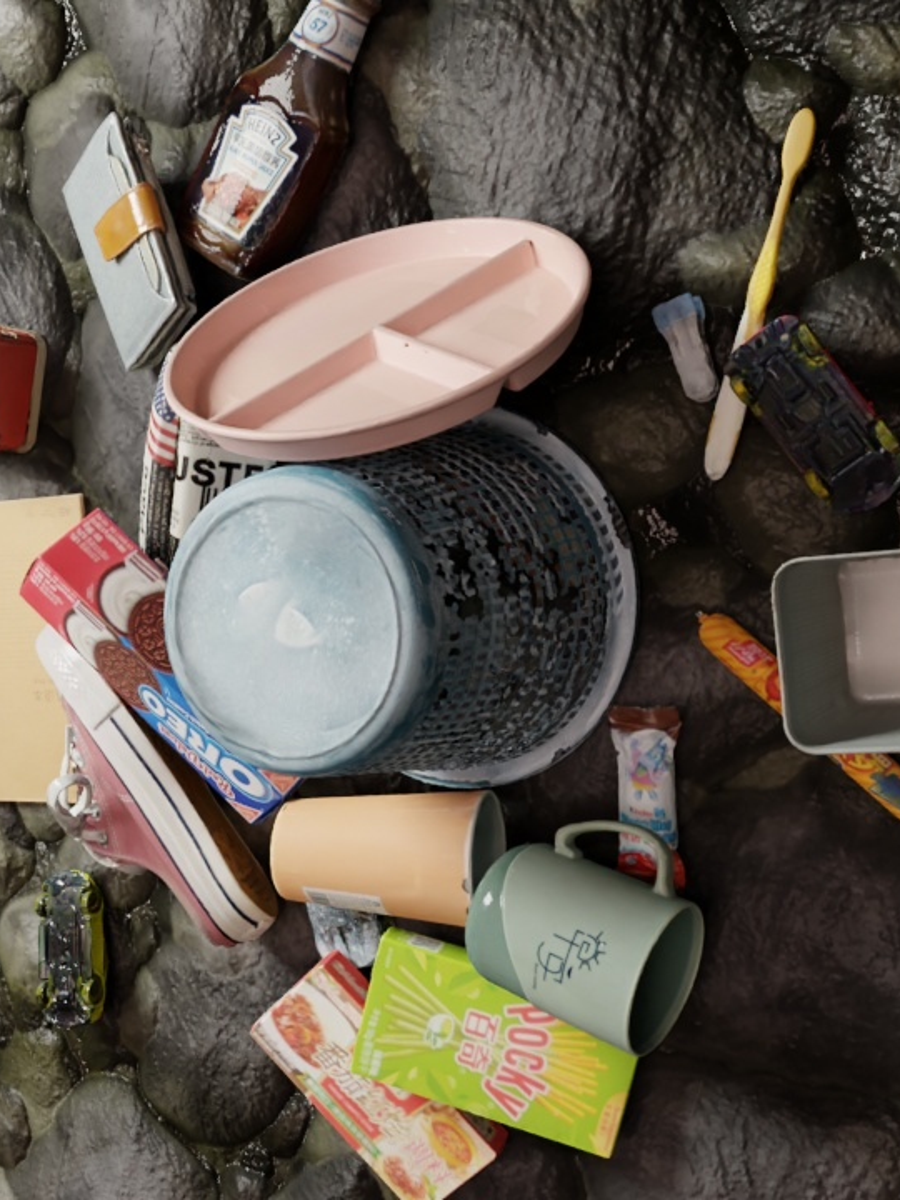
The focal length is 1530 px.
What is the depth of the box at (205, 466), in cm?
95.6
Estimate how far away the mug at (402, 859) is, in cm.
87.8
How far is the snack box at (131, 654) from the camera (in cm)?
92.3
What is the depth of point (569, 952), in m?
0.774
